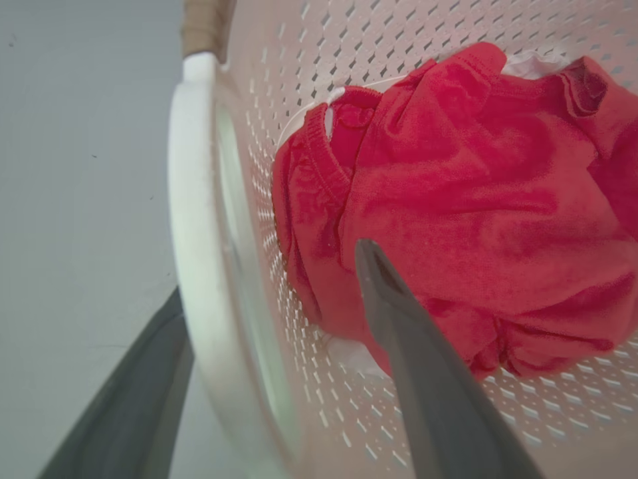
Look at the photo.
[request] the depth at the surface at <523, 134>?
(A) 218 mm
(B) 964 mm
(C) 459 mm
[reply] A
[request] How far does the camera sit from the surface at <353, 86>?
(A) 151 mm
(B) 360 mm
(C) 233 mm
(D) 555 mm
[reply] C
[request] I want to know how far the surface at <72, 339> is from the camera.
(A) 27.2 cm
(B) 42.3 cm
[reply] A
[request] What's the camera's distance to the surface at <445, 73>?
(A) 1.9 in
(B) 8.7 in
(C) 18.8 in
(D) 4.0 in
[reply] B
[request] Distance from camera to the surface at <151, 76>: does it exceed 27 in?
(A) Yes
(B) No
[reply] B
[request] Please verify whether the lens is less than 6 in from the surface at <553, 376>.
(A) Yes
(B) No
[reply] B
